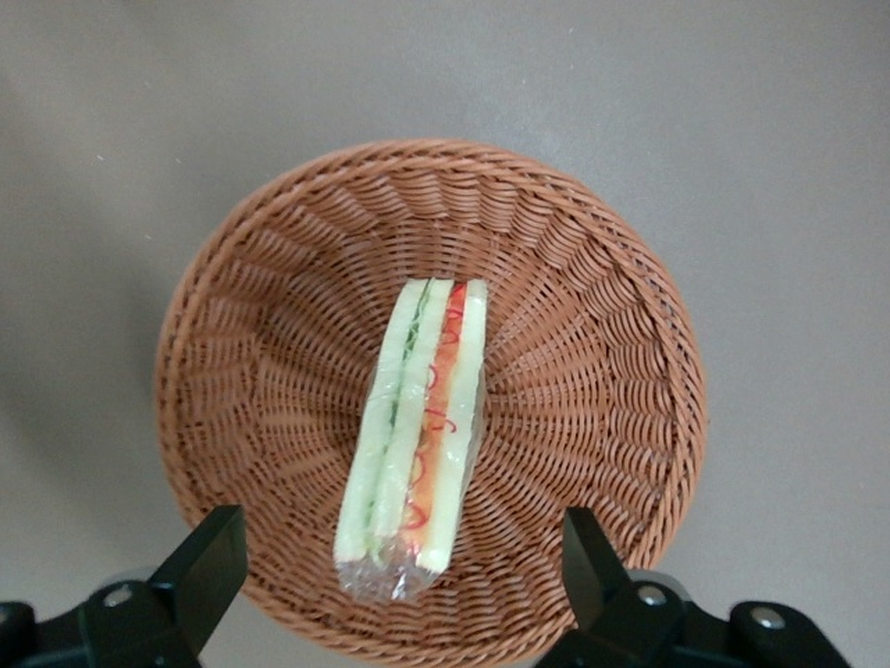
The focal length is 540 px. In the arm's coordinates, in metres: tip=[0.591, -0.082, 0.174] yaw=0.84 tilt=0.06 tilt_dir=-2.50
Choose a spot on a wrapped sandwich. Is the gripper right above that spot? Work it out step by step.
Wrapped sandwich: pixel (413, 440)
Where the gripper would land: (429, 434)
Error right in the picture ≈ -0.007 m
Error up in the picture ≈ -0.002 m
Picture right, in the arm's axes = (cos(yaw), sin(yaw)) = (cos(0.84), sin(0.84)) = (0.667, 0.745)
Picture up, in the arm's axes = (-sin(yaw), cos(yaw)) = (-0.745, 0.667)
Move = error right · picture right + error up · picture up = -0.007 · (0.667, 0.745) + (-0.002) · (-0.745, 0.667) = (-0.003, -0.007) m
Goal = tip + move = (0.591, -0.082) + (-0.003, -0.007) = (0.588, -0.089) m
Length of the move = √((-0.003)² + (-0.007)²) = 0.008 m
Lined up (within 0.02 m)? 0.008 < 0.02, so yes
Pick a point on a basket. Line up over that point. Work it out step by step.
Basket: pixel (584, 277)
Where the gripper would land: (429, 434)
Error right in the picture ≈ 0.080 m
Error up in the picture ≈ 0.065 m
Picture right, in the arm's axes = (cos(yaw), sin(yaw)) = (cos(0.84), sin(0.84)) = (0.667, 0.745)
Picture up, in the arm's axes = (-sin(yaw), cos(yaw)) = (-0.745, 0.667)
Move = error right · picture right + error up · picture up = 0.080 · (0.667, 0.745) + 0.065 · (-0.745, 0.667) = (0.005, 0.103) m
Goal = tip + move = (0.591, -0.082) + (0.005, 0.103) = (0.596, 0.021) m
Length of the move = √(0.005² + 0.103²) = 0.103 m
Already lined up (within 0.02 m)? 0.103 ≥ 0.02, so no
